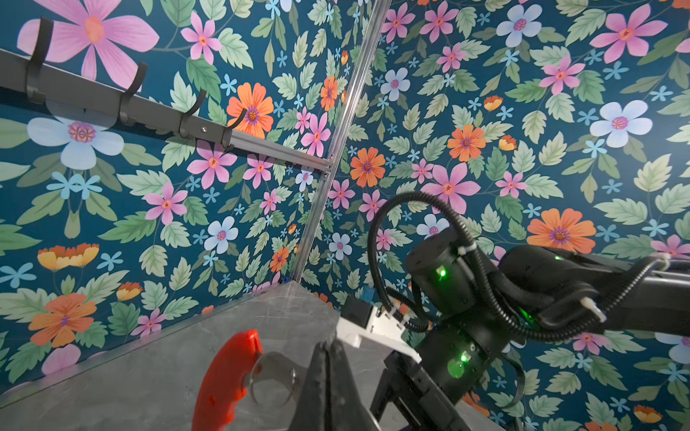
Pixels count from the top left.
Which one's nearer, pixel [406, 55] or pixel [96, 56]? Pixel [96, 56] is nearer the lens.
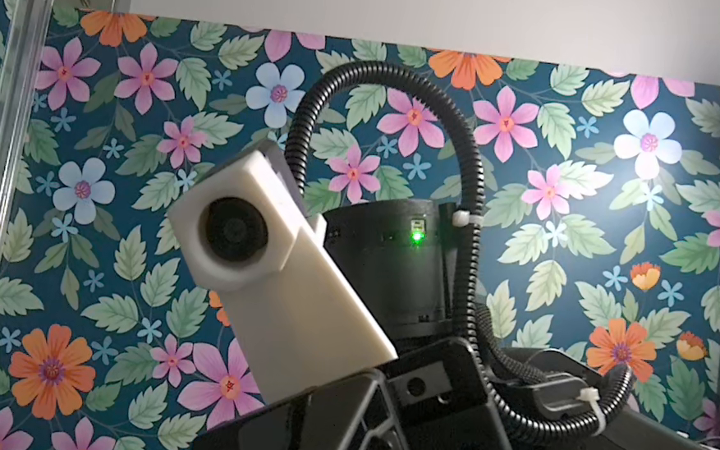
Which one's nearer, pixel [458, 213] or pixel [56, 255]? Pixel [458, 213] is nearer the lens.
